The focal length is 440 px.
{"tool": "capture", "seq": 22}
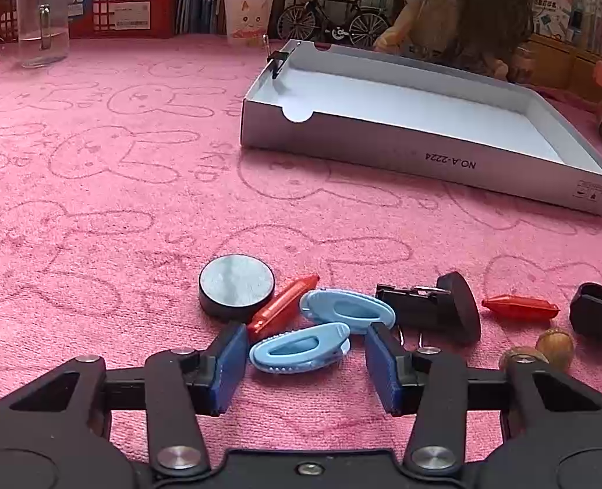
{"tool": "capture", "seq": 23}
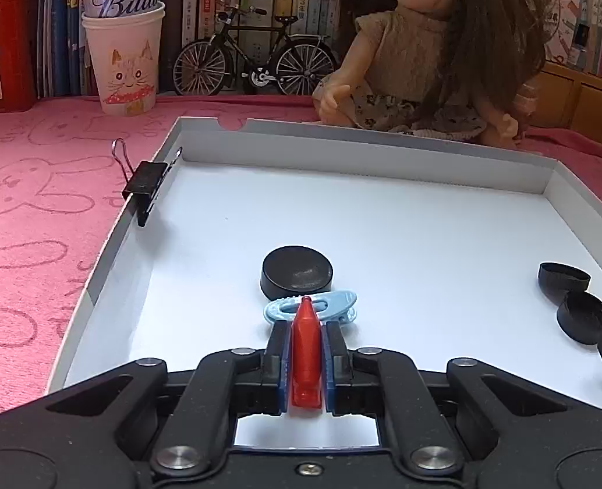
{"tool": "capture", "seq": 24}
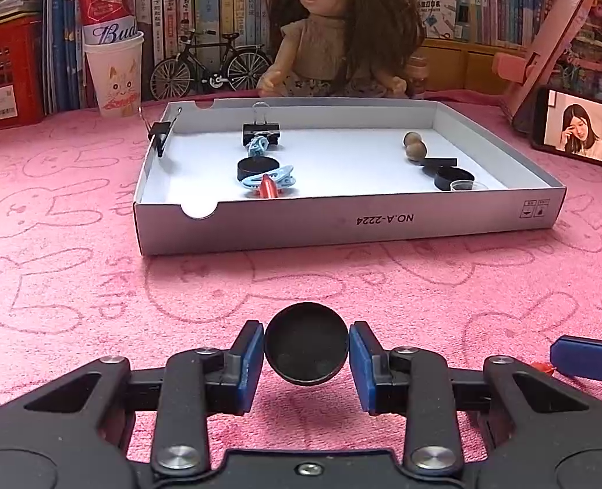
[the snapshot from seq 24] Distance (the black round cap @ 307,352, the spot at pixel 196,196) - 18.0 centimeters
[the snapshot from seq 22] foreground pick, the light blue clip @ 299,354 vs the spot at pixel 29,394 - The spot at pixel 29,394
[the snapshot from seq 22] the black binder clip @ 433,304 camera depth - 17.7 centimeters
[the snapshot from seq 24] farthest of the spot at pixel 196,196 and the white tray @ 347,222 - The spot at pixel 196,196
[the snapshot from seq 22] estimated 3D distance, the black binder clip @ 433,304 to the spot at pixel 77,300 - 15.7 centimeters
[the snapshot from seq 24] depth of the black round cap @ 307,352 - 16.4 centimeters
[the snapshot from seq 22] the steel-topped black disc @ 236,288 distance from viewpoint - 18.3 centimeters
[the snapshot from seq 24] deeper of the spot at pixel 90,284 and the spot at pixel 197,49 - The spot at pixel 197,49
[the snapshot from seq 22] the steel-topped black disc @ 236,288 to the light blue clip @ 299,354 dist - 4.2 centimeters
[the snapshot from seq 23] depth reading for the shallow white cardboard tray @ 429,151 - 30.4 centimeters
